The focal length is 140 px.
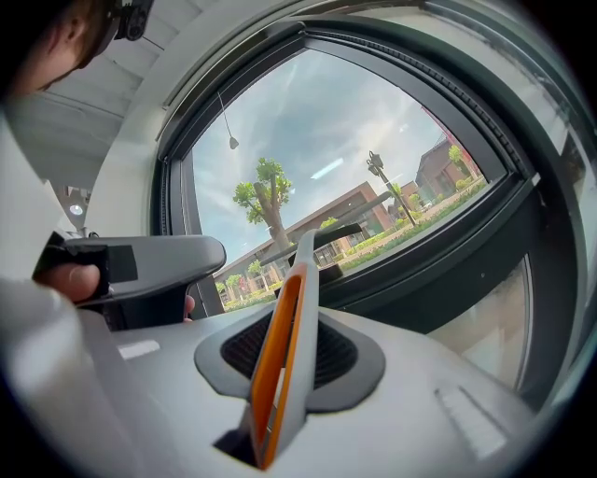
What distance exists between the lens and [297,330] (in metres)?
0.072

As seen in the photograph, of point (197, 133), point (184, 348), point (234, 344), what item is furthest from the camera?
point (197, 133)

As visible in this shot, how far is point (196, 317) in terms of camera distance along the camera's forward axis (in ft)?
1.117

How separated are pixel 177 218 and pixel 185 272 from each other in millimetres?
533

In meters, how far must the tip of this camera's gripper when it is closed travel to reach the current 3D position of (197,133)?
0.737

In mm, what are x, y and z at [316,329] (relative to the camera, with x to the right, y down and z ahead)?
(13, 56, 74)

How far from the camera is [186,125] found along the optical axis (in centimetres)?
40.3

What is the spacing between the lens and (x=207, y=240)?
0.293ft

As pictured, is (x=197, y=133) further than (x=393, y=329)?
Yes

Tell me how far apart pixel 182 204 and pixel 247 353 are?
628 mm

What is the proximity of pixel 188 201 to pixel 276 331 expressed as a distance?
25.57 inches

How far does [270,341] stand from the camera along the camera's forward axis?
77 mm

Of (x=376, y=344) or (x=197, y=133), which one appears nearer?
(x=376, y=344)

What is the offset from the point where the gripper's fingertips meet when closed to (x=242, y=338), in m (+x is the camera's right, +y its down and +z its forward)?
(-0.022, 0.004, -0.042)

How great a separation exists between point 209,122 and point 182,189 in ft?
1.024

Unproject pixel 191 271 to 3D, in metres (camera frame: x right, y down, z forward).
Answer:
(-0.062, 0.022, 0.073)

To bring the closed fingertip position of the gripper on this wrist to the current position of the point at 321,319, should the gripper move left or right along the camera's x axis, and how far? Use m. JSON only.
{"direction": "right", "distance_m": 0.023}

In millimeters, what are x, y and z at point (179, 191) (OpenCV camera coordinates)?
(-490, -185, 487)

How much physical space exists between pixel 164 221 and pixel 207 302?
319mm

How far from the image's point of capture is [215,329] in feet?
0.195

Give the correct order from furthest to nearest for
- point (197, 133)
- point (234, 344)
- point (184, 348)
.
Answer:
point (197, 133) > point (234, 344) > point (184, 348)

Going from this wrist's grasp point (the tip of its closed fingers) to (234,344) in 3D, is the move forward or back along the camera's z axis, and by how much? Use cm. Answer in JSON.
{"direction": "back", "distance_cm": 4.7}

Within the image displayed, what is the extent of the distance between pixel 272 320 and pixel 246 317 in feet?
0.067

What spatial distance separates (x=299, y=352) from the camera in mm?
60

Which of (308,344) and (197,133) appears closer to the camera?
(308,344)

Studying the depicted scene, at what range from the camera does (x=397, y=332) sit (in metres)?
0.053

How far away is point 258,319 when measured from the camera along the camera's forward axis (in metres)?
0.080
